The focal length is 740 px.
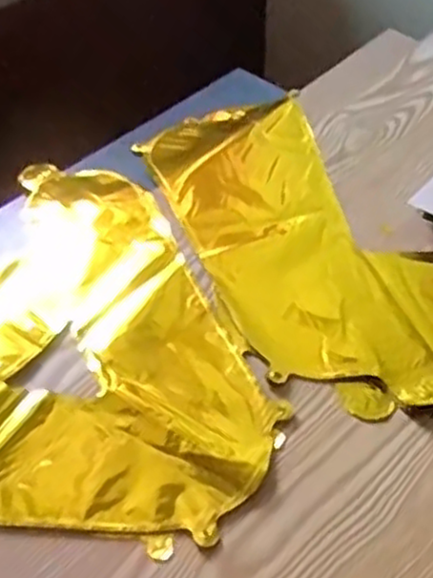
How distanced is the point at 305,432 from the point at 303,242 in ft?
0.65

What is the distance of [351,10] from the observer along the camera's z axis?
123.4 cm

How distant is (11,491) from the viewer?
1.599 feet

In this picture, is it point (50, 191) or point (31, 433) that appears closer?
point (31, 433)

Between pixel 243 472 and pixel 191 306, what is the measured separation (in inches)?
6.00

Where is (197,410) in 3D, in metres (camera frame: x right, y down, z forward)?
(-0.013, 0.087, 0.524)

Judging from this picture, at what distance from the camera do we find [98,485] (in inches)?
19.13

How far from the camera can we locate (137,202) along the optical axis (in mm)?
698

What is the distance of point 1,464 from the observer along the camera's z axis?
0.50 m

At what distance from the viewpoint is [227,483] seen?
1.597ft

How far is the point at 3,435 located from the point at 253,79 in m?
0.54

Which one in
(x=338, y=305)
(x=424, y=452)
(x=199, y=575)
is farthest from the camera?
(x=338, y=305)

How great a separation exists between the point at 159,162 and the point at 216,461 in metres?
0.35

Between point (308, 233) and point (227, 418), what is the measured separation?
214mm

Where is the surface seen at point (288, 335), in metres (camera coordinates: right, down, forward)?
(0.056, 0.036, 0.574)

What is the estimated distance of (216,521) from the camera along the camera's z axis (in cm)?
46.8

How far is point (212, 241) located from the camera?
25.95 inches

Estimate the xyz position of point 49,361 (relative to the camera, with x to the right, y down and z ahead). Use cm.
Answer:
(-12.7, 5.6, 56.3)

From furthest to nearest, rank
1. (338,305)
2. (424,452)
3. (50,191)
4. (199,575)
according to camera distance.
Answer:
(50,191)
(338,305)
(424,452)
(199,575)

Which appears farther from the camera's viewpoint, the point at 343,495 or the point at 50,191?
the point at 50,191

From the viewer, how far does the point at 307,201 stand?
27.38 inches

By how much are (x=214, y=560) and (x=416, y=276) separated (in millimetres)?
298
